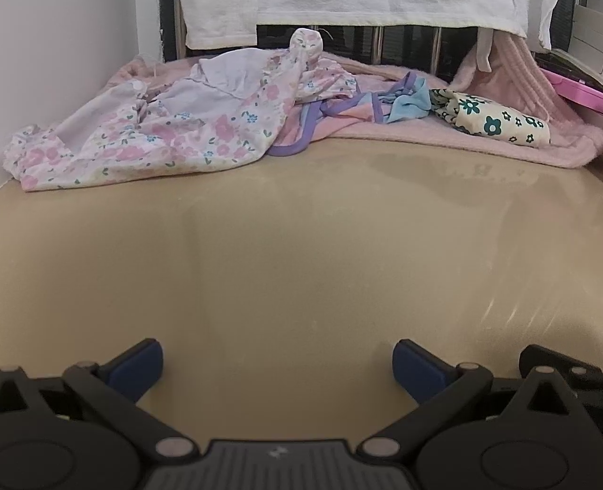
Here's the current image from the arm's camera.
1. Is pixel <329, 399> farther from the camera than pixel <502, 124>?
no
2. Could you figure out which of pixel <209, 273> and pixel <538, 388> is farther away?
pixel <209, 273>
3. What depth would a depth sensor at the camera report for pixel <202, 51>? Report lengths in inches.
22.5 inches
